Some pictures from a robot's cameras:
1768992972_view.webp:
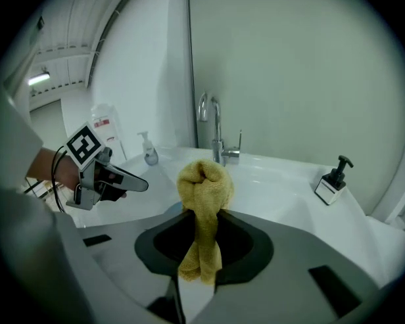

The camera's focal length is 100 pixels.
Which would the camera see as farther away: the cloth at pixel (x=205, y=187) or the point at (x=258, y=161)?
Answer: The point at (x=258, y=161)
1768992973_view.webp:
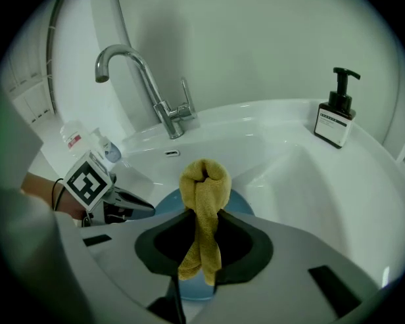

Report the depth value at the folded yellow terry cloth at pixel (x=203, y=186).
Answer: 9.5 cm
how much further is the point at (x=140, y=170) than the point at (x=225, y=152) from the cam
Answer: 15.6 cm
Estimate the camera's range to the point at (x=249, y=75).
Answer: 27.3 cm
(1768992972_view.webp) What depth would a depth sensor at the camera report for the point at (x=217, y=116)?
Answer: 30.0 cm
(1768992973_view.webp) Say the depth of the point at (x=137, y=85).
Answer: 38.9 cm
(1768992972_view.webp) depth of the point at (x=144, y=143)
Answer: 43.7 cm
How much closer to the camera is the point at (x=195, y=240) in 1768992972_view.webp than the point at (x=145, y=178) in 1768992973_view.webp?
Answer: 29.5 cm
